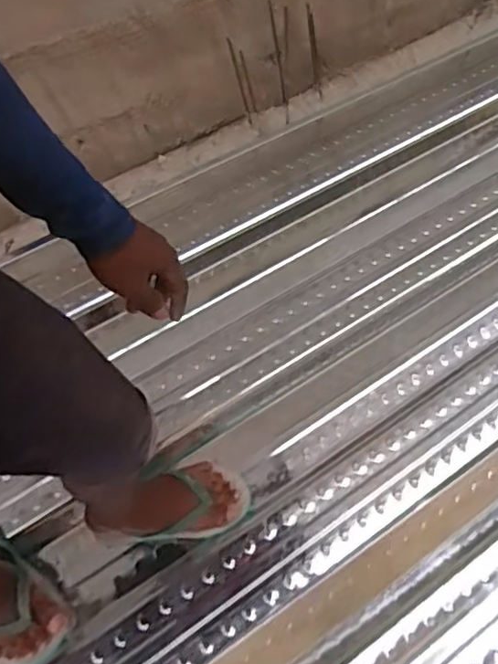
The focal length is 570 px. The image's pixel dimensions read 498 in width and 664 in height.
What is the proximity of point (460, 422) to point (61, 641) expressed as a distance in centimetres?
73.0

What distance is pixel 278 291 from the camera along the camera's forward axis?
1351 millimetres

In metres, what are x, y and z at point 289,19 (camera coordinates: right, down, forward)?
(0.087, -0.789, 1.326)

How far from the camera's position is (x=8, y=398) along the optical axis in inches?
26.63

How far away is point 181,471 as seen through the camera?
121.3 cm

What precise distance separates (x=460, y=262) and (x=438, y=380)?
0.268 meters

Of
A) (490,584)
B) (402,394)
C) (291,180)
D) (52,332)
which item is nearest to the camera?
(52,332)

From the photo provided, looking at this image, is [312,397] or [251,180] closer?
[312,397]

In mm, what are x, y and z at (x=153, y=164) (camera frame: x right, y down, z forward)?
(-251, -451, 1545)

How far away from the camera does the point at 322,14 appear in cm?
133.7

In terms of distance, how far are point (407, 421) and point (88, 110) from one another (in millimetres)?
993

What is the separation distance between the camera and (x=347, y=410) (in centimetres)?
123.2

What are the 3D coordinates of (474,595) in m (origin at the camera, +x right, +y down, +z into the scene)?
(0.385, 0.411, 1.071)

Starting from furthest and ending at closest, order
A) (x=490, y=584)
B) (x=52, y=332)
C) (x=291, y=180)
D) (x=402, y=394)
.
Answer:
(x=291, y=180), (x=402, y=394), (x=490, y=584), (x=52, y=332)

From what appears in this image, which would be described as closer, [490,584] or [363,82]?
[490,584]

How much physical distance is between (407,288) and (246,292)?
0.369 metres

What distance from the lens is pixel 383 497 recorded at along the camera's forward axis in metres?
1.126

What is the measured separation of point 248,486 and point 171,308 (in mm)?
601

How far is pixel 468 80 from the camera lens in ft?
4.606

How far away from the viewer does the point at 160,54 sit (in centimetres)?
130.2

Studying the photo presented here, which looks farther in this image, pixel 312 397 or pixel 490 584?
pixel 312 397

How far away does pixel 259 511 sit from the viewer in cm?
118.2

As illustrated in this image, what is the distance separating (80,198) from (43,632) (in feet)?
2.822
